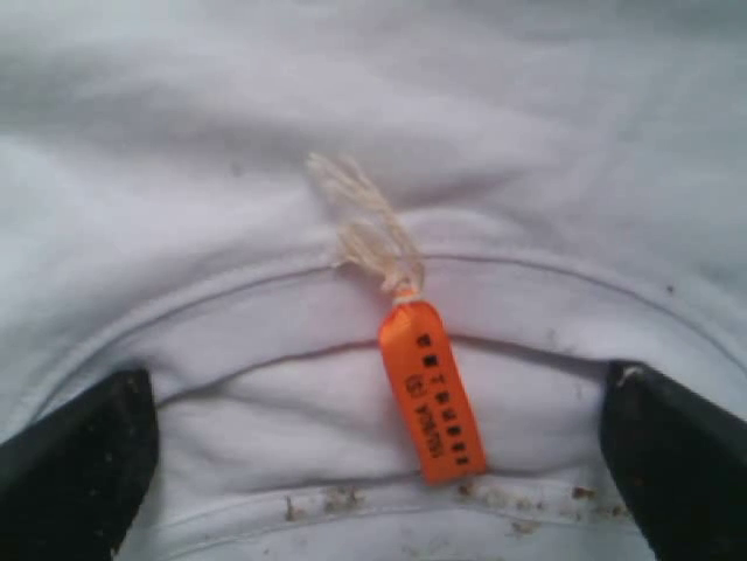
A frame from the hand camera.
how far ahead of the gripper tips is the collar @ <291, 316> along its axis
0.7 cm
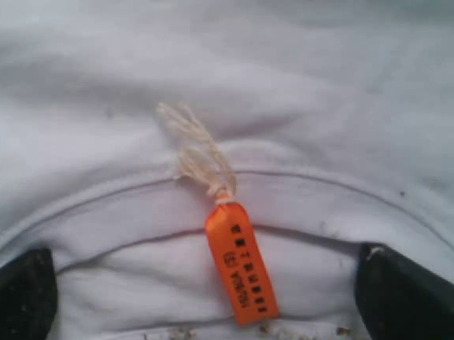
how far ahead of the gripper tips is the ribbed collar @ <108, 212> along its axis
0.6 cm
